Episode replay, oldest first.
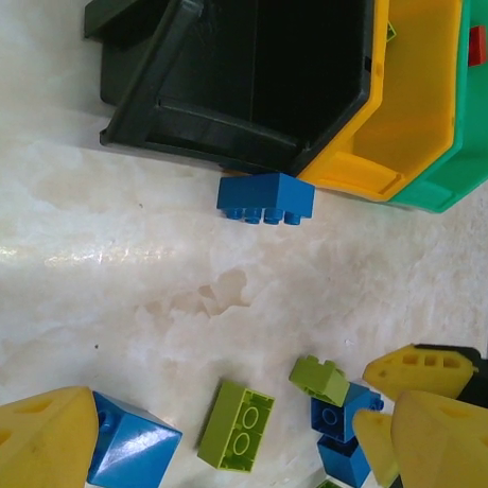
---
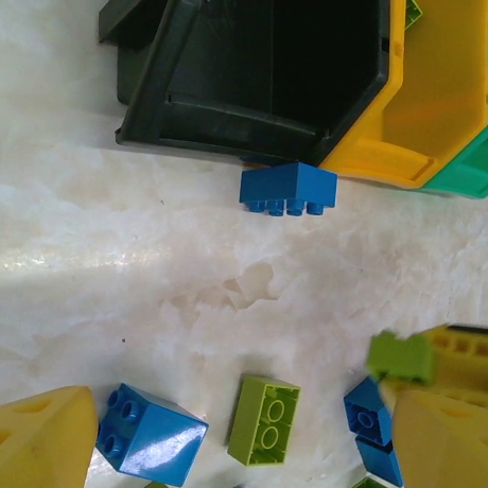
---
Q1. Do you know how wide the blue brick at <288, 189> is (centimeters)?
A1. 2.6 centimeters, roughly.

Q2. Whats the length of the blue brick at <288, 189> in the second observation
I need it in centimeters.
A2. Maybe 5.6 centimeters.

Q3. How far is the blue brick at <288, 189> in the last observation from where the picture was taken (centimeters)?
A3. Looks like 22.1 centimeters.

